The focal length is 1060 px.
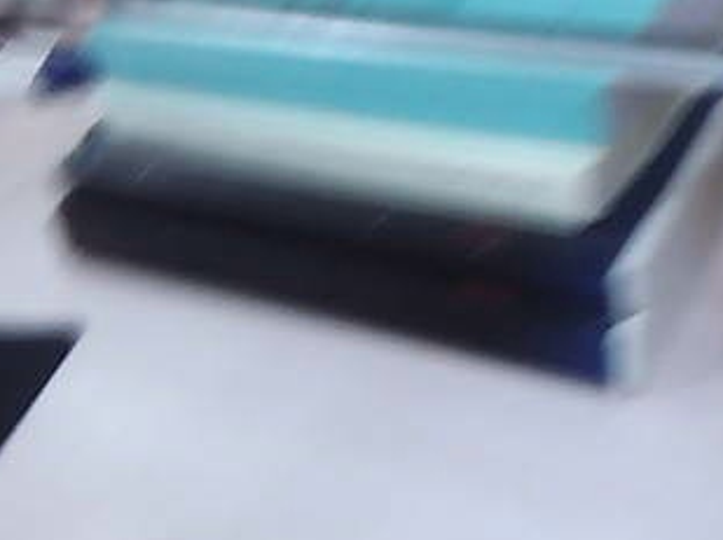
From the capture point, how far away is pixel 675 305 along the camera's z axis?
1.270 ft

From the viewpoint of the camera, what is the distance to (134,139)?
20.09 inches

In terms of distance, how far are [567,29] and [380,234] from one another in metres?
0.10

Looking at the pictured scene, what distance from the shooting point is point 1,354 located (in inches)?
19.00

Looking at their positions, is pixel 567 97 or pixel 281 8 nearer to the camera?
pixel 567 97

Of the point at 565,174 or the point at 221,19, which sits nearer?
the point at 565,174

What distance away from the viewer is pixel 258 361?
43.8 cm

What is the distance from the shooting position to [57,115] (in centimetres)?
67.8

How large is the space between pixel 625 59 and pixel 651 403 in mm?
120

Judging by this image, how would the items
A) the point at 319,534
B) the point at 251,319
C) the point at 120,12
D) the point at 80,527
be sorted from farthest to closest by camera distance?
the point at 120,12 > the point at 251,319 > the point at 80,527 > the point at 319,534

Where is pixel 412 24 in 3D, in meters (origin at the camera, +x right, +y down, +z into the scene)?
(0.020, -0.095, 0.418)

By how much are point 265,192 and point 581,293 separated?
0.15 m

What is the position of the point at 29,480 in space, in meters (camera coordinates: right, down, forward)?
(-0.123, 0.079, 0.414)

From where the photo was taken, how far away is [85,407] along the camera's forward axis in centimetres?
44.1

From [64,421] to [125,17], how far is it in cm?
18.3

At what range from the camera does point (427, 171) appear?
0.41 metres

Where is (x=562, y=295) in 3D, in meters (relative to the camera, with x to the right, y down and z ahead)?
(0.071, 0.009, 0.373)

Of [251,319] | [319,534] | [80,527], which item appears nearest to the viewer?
[319,534]

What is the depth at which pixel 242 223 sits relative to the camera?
465 mm

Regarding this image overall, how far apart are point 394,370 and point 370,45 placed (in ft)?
0.41

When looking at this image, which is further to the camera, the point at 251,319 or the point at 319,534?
the point at 251,319

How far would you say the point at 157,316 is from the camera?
481mm

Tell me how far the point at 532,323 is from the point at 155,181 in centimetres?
19.2
